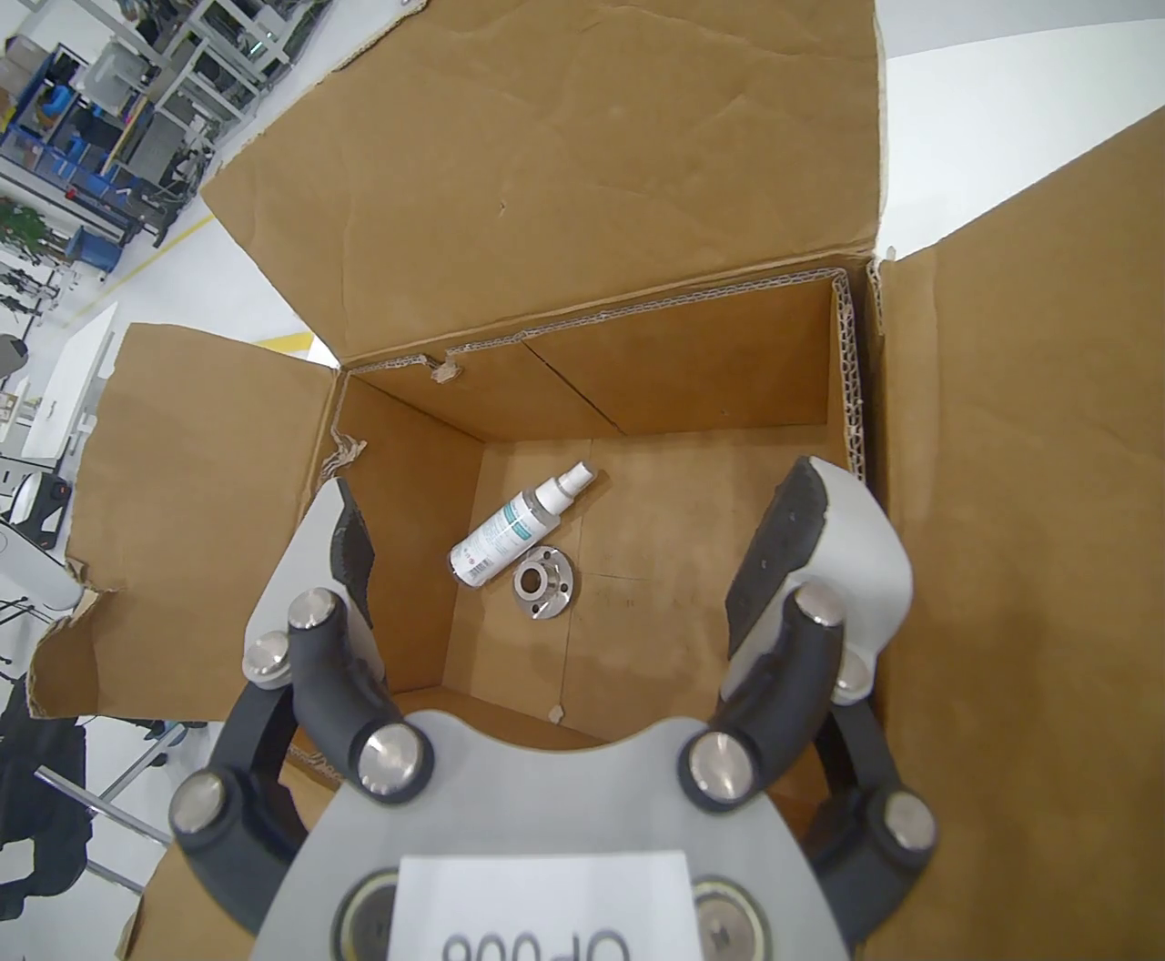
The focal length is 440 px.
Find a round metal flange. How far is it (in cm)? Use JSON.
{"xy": [543, 575], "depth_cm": 32.2}
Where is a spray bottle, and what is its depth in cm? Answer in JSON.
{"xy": [528, 519], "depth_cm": 33.1}
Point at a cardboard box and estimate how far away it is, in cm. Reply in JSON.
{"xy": [624, 215], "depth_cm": 15.5}
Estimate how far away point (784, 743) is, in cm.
6.1
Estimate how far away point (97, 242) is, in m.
4.19
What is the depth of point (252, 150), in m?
0.18
